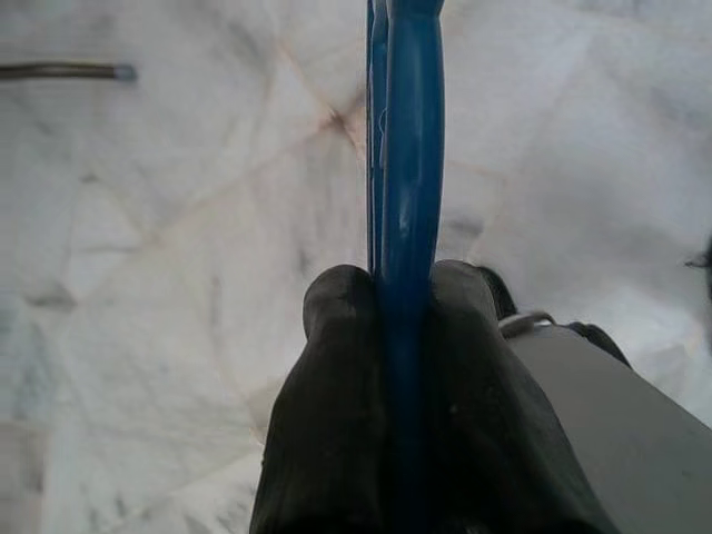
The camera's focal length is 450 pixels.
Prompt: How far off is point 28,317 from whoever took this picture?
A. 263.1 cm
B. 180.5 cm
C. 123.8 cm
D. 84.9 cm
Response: D

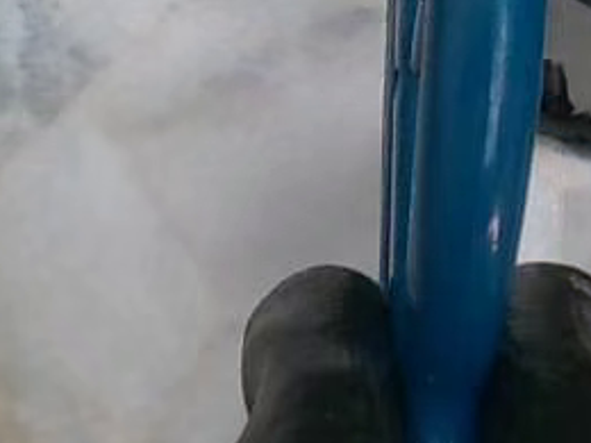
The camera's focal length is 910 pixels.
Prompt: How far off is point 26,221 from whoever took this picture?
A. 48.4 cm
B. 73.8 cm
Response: B

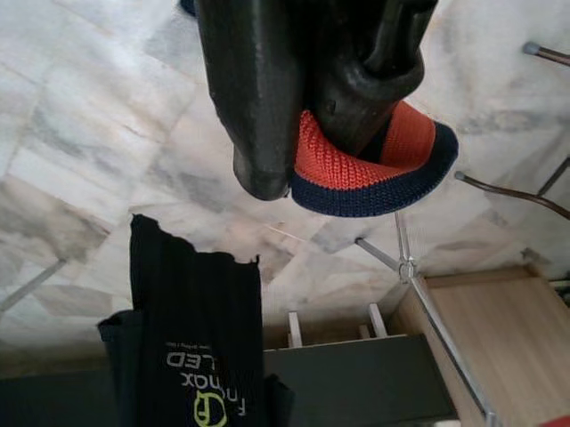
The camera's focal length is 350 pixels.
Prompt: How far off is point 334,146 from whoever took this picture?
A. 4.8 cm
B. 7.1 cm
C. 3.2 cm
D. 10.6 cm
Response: B

